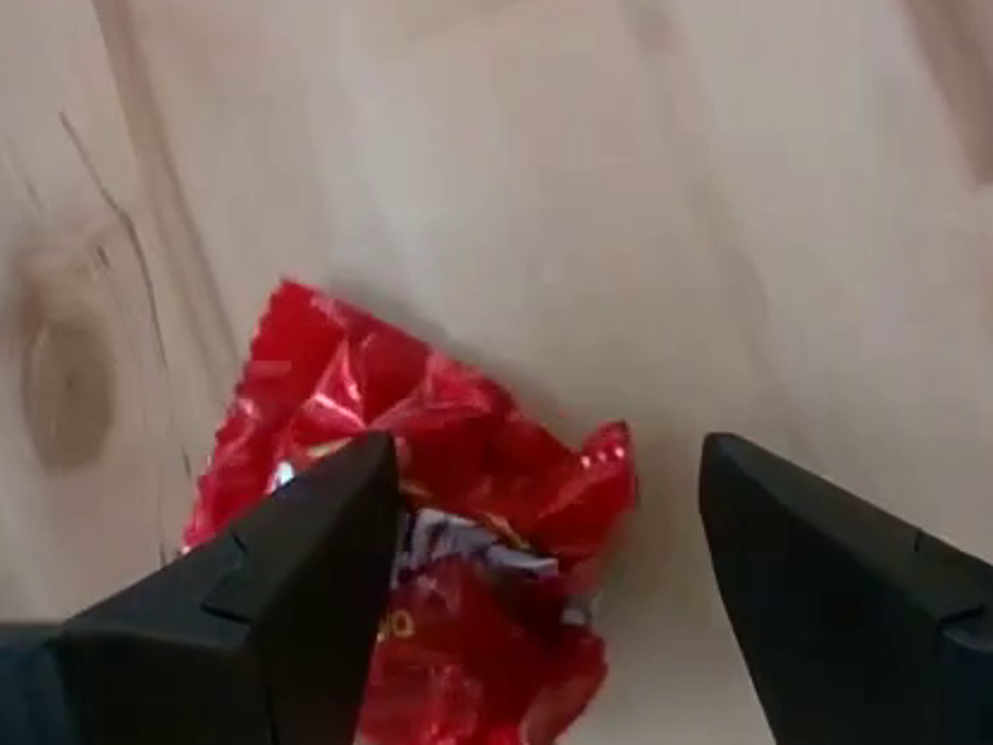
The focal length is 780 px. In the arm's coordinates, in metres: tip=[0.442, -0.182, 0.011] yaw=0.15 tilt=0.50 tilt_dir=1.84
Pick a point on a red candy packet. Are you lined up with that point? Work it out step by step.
Red candy packet: pixel (490, 653)
Where the gripper would land: (558, 473)
Gap right in the image ≈ -0.010 m
Gap up in the image ≈ -0.024 m
Image right, in the arm's axes = (cos(yaw), sin(yaw)) = (cos(0.15), sin(0.15)) = (0.989, 0.149)
Image up, in the arm's axes = (-sin(yaw), cos(yaw)) = (-0.149, 0.989)
Move = gap right × image right + gap up × image up = -0.010 × (0.989, 0.149) + (-0.024) × (-0.149, 0.989) = (-0.006, -0.025) m
Target = tip + move = (0.442, -0.182) + (-0.006, -0.025) = (0.436, -0.207) m
Distance to move = √((-0.006)² + (-0.025)²) = 0.026 m
Lined up (within 0.02 m)? 0.026 ≥ 0.02, so no
